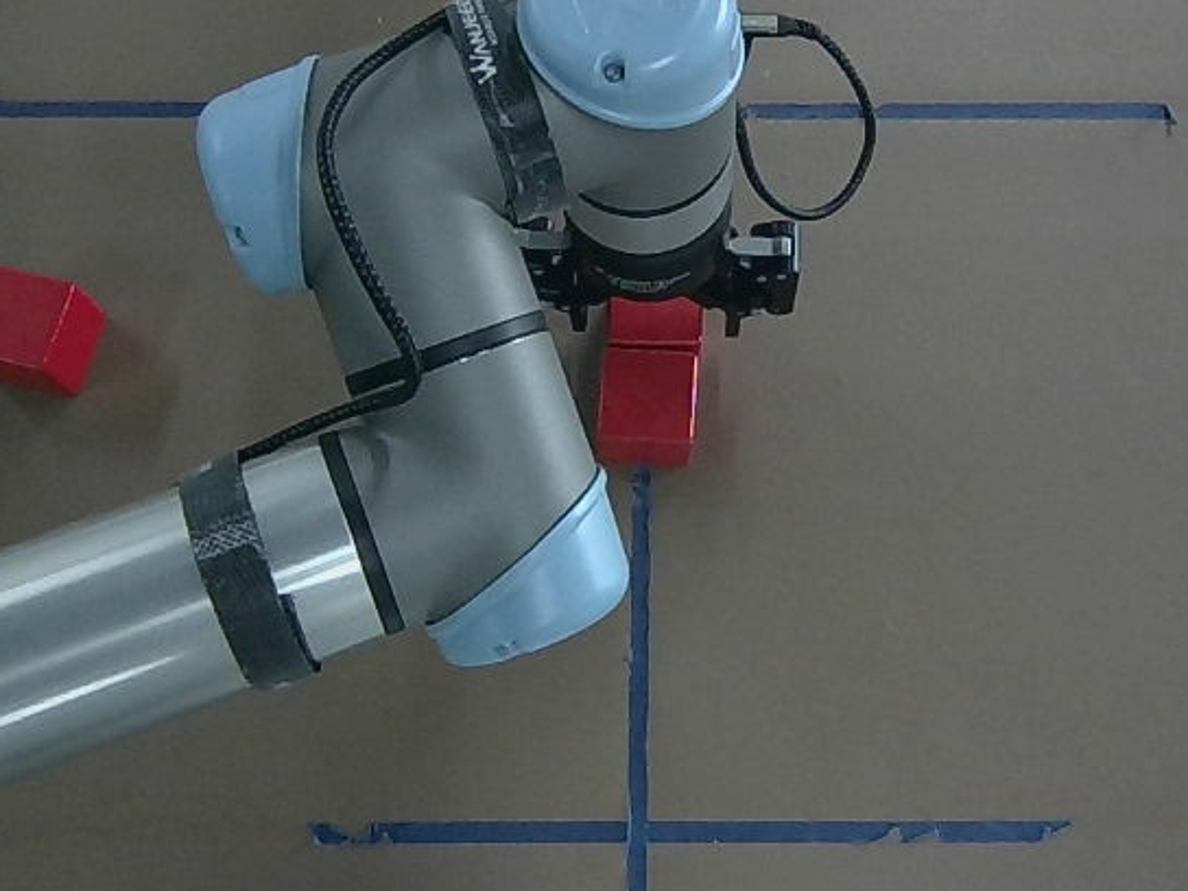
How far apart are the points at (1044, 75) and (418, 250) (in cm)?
51.8
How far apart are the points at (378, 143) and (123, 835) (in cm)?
44.5
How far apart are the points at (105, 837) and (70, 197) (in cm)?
34.9
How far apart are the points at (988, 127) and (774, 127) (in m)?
0.126
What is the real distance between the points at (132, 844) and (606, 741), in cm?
23.8
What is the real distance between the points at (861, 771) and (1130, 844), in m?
0.137
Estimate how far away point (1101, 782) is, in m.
0.767
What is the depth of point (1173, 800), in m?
0.765
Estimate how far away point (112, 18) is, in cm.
91.8
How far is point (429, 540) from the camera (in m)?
0.496
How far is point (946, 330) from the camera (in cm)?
85.5
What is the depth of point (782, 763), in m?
0.768
